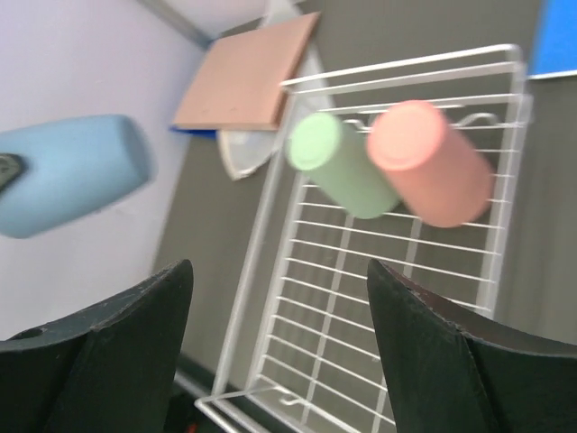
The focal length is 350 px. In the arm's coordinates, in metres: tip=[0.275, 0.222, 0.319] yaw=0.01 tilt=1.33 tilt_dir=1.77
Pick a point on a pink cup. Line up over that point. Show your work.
Pink cup: at (429, 161)
Where the gripper would land: (460, 325)
Gap right in the image ≈ 0.036 m, after correcting for the viewing angle (in raw pixels, the point is left of the landing spot)
Gap up in the image ≈ 0.104 m
Image right, in the arm's axes = (cos(yaw), sin(yaw)) = (cos(0.01), sin(0.01)) = (1.000, 0.010)
Image up, in the arm's axes = (-sin(yaw), cos(yaw)) = (-0.010, 1.000)
Move = gap right · image right + gap up · image up = 0.036 · (1.000, 0.010) + 0.104 · (-0.010, 1.000) = (0.035, 0.104) m
Goal = tip + move = (0.275, 0.222) + (0.035, 0.104) = (0.310, 0.326) m
Length of the move = √(0.035² + 0.104²) = 0.110 m
Lined up before moving (within 0.02 m)? 0.110 ≥ 0.02, so no
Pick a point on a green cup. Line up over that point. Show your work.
Green cup: at (325, 149)
Where the gripper would land: (460, 325)
Gap right in the image ≈ -0.049 m
Gap up in the image ≈ 0.143 m
Image right, in the arm's axes = (cos(yaw), sin(yaw)) = (cos(0.01), sin(0.01)) = (1.000, 0.010)
Image up, in the arm's axes = (-sin(yaw), cos(yaw)) = (-0.010, 1.000)
Move = gap right · image right + gap up · image up = -0.049 · (1.000, 0.010) + 0.143 · (-0.010, 1.000) = (-0.050, 0.143) m
Goal = tip + move = (0.275, 0.222) + (-0.050, 0.143) = (0.225, 0.365) m
Length of the move = √((-0.050)² + 0.143²) = 0.151 m
Lined up before moving (within 0.02 m)? 0.151 ≥ 0.02, so no
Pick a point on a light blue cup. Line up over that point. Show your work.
Light blue cup: at (85, 162)
Where the gripper would land: (460, 325)
Gap right in the image ≈ -0.150 m
Gap up in the image ≈ 0.092 m
Image right, in the arm's axes = (cos(yaw), sin(yaw)) = (cos(0.01), sin(0.01)) = (1.000, 0.010)
Image up, in the arm's axes = (-sin(yaw), cos(yaw)) = (-0.010, 1.000)
Move = gap right · image right + gap up · image up = -0.150 · (1.000, 0.010) + 0.092 · (-0.010, 1.000) = (-0.151, 0.090) m
Goal = tip + move = (0.275, 0.222) + (-0.151, 0.090) = (0.124, 0.312) m
Length of the move = √((-0.151)² + 0.090²) = 0.176 m
Lined up before moving (within 0.02 m)? 0.176 ≥ 0.02, so no
